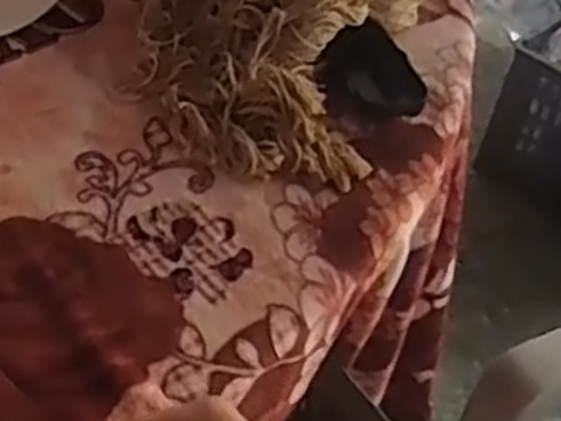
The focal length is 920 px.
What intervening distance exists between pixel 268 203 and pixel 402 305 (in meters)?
0.213

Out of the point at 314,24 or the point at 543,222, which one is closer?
the point at 314,24

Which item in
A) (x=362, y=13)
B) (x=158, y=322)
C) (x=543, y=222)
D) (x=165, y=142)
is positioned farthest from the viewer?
(x=543, y=222)

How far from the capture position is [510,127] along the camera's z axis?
1762 millimetres

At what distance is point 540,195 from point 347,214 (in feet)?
4.001

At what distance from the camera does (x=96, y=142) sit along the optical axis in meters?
0.628

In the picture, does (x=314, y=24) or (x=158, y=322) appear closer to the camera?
(x=158, y=322)

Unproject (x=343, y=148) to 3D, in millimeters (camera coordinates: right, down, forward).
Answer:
(42, -43, 632)

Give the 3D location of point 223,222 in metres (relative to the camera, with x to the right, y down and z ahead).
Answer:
(-0.037, 0.008, 0.587)

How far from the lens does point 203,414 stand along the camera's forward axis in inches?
10.46

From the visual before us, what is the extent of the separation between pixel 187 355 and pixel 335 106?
23.5 cm

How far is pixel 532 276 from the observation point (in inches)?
67.69

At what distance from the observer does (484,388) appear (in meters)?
0.757

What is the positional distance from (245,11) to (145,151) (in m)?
0.141

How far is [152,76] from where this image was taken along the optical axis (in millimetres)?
668

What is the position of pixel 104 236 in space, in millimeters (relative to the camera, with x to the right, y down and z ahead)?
(-111, 16, 567)

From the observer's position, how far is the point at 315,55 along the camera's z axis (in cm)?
68.4

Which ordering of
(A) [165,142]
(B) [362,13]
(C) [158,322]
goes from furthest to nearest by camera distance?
(B) [362,13] → (A) [165,142] → (C) [158,322]

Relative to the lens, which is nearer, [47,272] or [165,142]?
[47,272]

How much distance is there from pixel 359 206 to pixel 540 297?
1.200 meters

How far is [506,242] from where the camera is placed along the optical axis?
1713 millimetres

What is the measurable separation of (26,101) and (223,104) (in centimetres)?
14.3

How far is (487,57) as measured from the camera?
208.2 centimetres
